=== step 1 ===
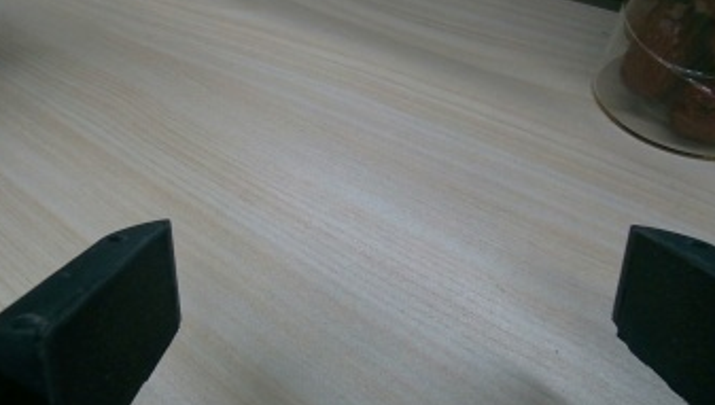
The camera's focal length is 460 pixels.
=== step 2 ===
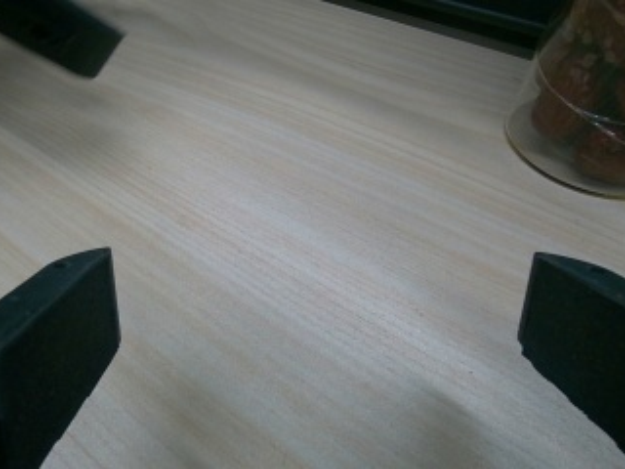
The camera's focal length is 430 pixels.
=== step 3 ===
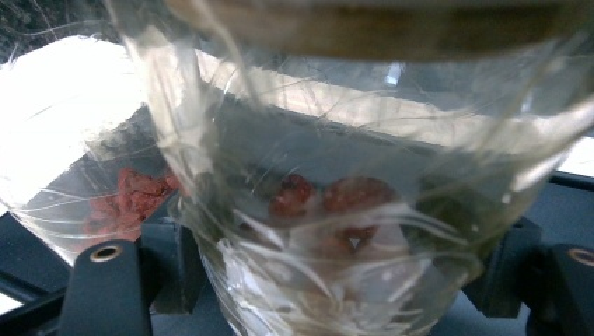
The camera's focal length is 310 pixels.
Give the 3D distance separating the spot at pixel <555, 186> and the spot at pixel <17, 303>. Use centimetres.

33.3 cm

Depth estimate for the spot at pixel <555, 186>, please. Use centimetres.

20.6 cm

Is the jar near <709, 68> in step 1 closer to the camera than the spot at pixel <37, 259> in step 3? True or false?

True

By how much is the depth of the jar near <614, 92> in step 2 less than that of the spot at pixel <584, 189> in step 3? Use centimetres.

6.5 cm

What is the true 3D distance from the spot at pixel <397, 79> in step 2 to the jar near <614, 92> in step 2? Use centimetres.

9.0 cm

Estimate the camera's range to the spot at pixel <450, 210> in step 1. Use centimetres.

14.5 cm

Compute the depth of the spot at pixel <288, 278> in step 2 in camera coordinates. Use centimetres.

13.4 cm

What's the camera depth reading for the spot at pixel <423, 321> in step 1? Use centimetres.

12.1 cm

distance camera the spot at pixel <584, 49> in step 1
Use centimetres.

19.7 cm

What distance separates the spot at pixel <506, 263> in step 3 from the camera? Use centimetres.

6.7 cm

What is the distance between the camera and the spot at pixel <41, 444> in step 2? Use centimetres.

5.9 cm

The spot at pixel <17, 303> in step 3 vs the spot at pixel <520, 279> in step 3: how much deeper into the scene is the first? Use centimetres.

9.2 cm

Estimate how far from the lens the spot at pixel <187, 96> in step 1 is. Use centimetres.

18.4 cm

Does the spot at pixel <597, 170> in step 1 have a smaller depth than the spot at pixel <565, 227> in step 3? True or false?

True

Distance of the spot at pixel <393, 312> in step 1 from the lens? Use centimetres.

12.3 cm

